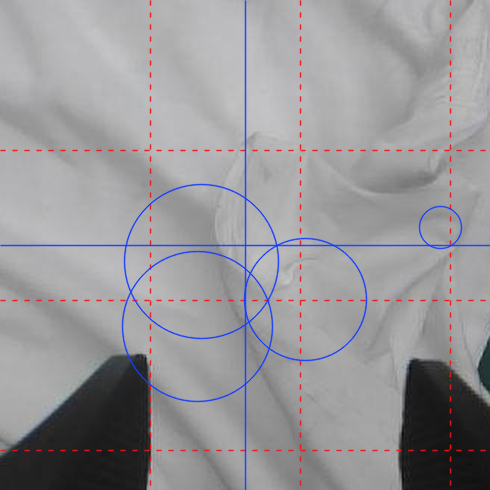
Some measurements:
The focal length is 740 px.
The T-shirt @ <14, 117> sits 239 millimetres from the gripper's fingertips.
